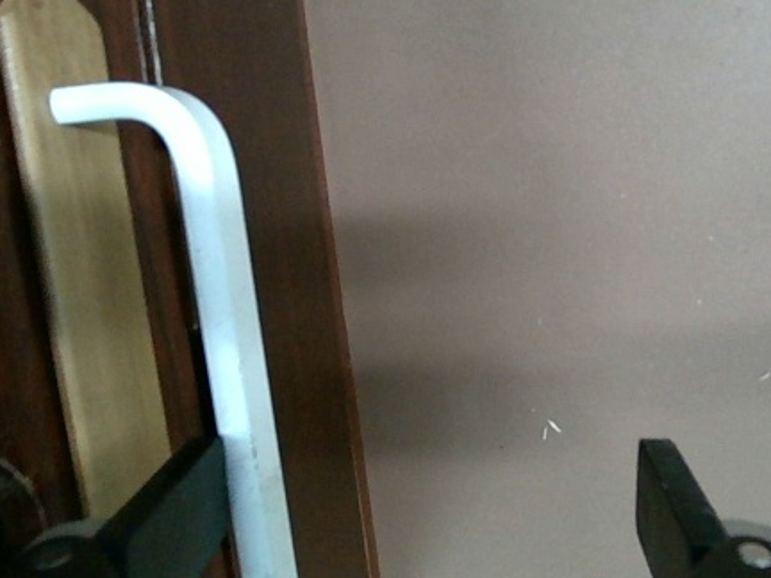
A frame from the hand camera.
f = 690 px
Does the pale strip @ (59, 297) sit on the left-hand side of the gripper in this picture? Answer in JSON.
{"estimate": true}
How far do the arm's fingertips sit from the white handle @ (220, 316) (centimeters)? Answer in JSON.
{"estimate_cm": 6.5}
